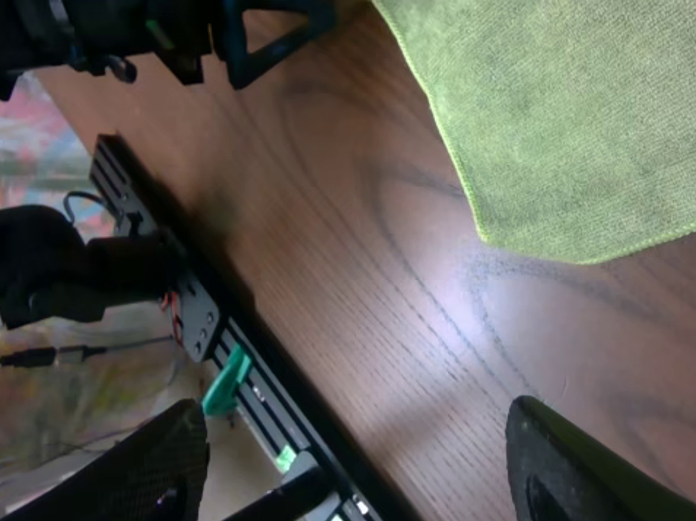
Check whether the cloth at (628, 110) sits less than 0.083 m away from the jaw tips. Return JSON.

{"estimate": false}

